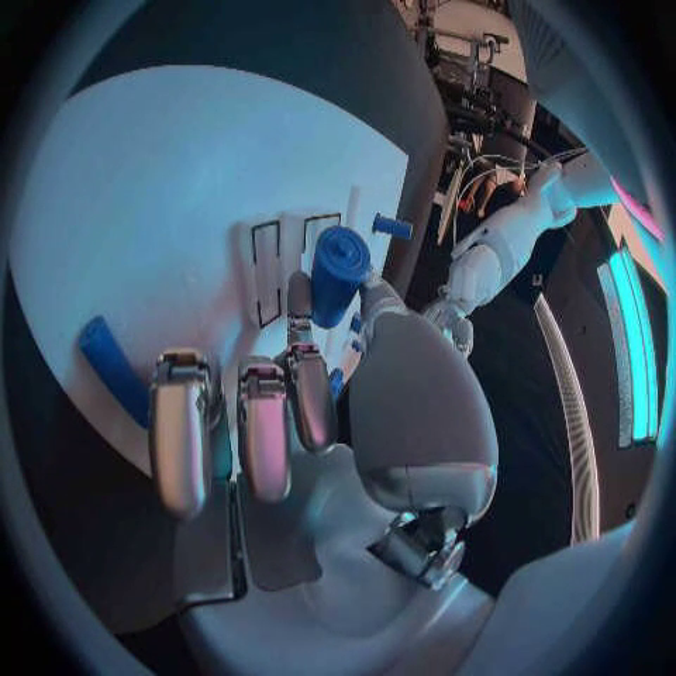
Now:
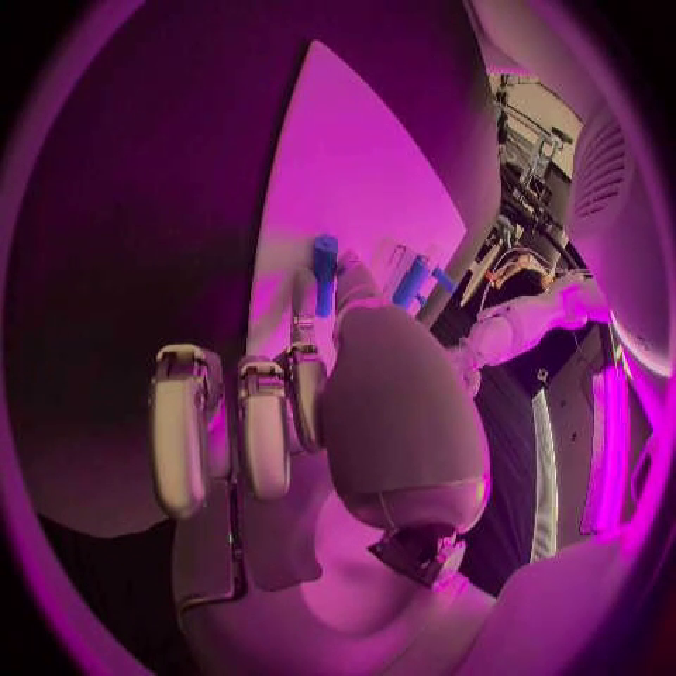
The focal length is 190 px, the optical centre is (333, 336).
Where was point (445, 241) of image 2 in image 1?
[377, 181]
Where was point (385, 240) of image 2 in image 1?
[238, 234]
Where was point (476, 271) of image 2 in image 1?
[445, 202]
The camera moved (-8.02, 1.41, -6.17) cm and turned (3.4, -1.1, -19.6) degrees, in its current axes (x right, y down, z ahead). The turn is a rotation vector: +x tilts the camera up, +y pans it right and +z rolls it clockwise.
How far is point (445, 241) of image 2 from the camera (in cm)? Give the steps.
Same point in image 1: (377, 181)
Lens distortion: too large to triangulate
Depth by eye ≈ 26.0 cm
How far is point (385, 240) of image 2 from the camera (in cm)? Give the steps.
Same point in image 1: (238, 234)
Lens distortion: too large to triangulate
Depth by eye ≈ 15.9 cm
